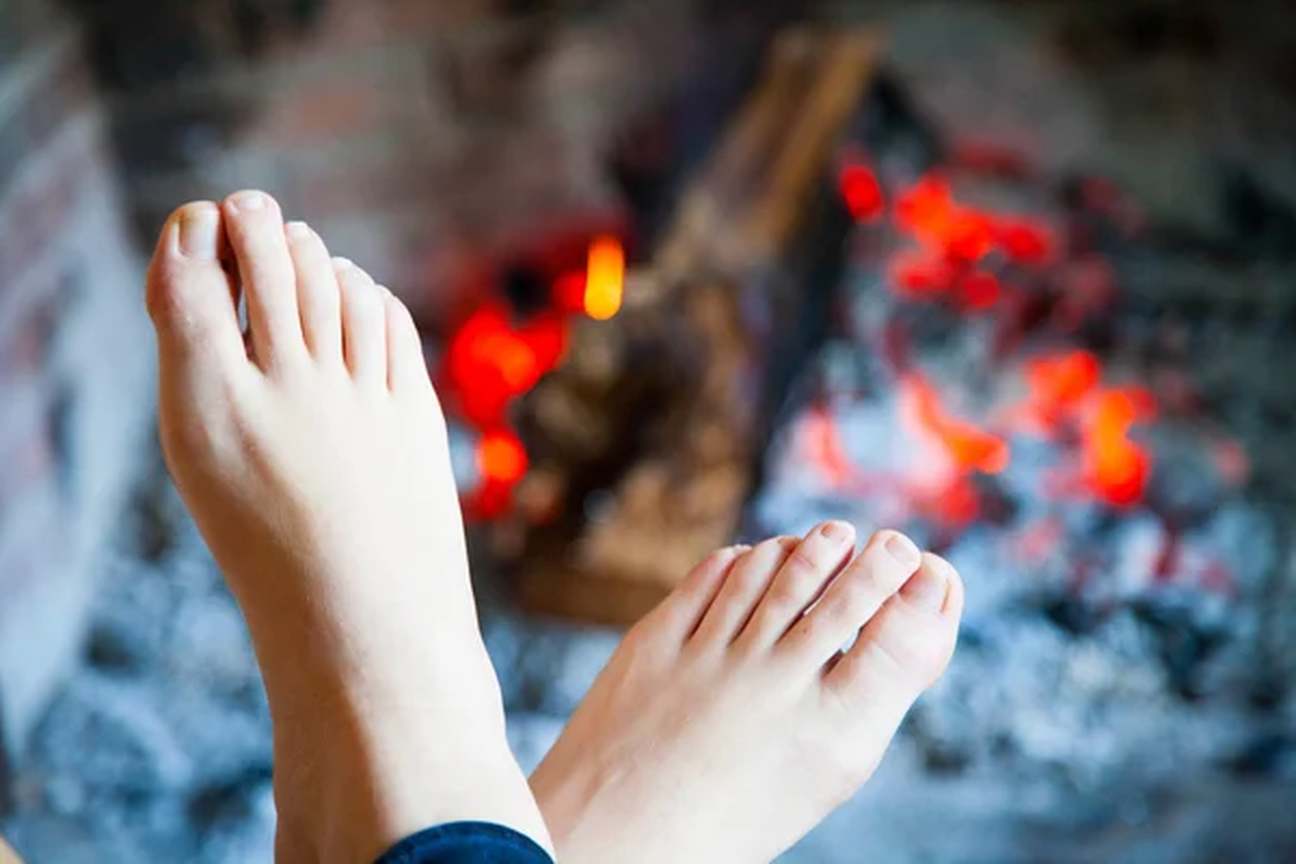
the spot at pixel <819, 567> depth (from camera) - 94.9 cm
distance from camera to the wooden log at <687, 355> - 117.4 cm
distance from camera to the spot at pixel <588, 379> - 118.9 cm
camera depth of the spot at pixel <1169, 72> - 144.1 cm
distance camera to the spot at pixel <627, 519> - 115.7 cm
